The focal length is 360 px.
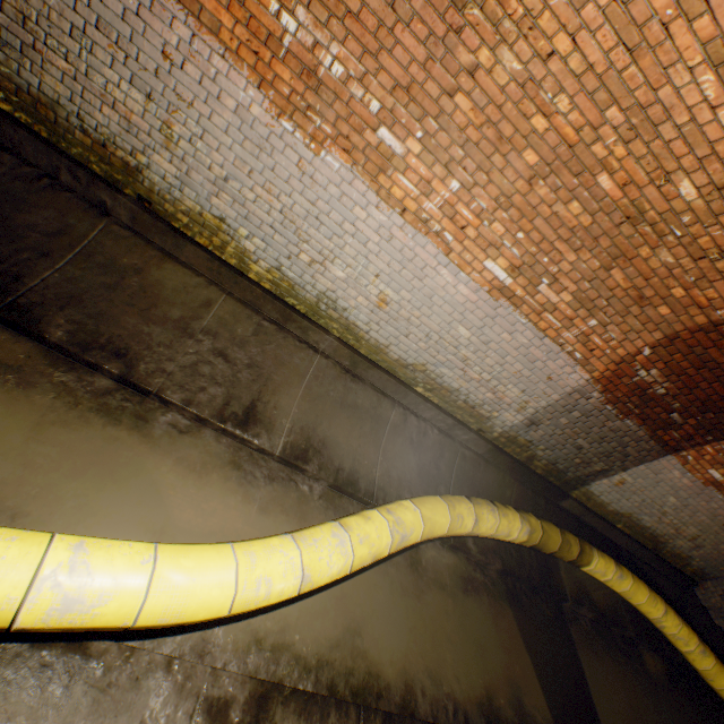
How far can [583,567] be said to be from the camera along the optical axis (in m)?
5.39

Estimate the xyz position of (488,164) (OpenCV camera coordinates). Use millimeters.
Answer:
(1070, -1674, 3070)

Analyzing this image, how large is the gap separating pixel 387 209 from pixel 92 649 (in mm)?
3813

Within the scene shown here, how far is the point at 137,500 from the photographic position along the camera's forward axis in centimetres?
273

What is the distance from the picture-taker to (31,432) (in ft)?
8.40

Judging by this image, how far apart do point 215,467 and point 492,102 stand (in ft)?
12.3

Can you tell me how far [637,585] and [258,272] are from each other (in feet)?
24.1

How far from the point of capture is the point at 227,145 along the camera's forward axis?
322 centimetres

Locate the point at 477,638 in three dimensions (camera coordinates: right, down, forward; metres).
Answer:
(1.28, 3.06, 4.00)

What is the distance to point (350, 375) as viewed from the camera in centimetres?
456

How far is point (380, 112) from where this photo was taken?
294 centimetres

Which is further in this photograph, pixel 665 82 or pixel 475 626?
pixel 475 626

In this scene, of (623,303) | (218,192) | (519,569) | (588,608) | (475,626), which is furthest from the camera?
(588,608)

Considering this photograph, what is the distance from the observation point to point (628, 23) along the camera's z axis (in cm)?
214

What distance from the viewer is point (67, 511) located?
243 centimetres

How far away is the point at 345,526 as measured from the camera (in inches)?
115

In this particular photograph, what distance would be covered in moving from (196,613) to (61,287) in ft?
9.49

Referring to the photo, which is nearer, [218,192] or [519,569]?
[218,192]

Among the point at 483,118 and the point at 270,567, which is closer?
the point at 270,567

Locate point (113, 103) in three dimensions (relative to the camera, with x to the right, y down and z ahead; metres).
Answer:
(-2.12, -2.21, 3.10)

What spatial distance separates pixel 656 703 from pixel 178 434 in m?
7.84

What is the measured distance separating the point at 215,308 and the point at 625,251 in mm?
4069

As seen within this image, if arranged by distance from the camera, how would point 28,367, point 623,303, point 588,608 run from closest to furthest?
1. point 28,367
2. point 623,303
3. point 588,608
